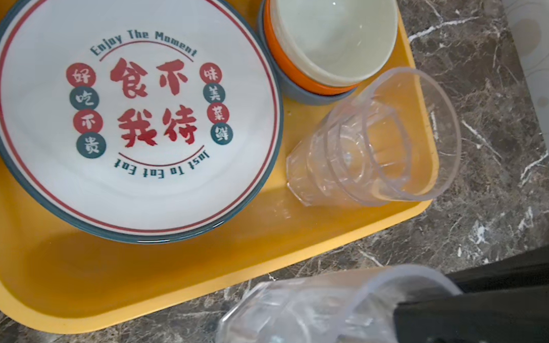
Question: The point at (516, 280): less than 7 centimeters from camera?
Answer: no

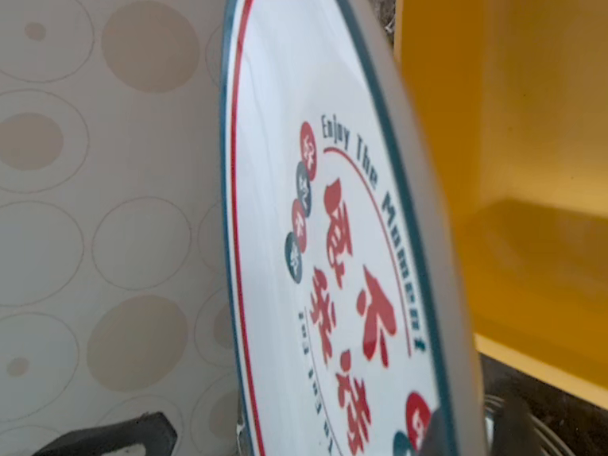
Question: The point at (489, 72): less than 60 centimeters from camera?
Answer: yes

